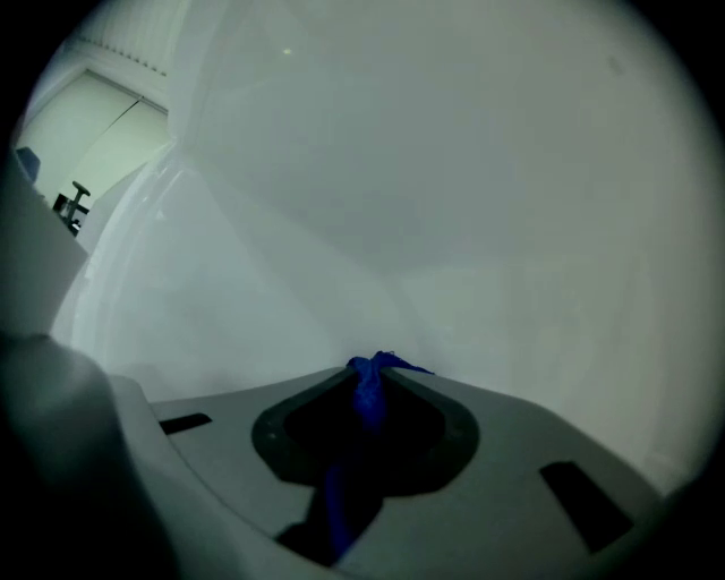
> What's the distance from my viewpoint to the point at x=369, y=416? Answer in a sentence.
It's roughly 3.7in from the lens.
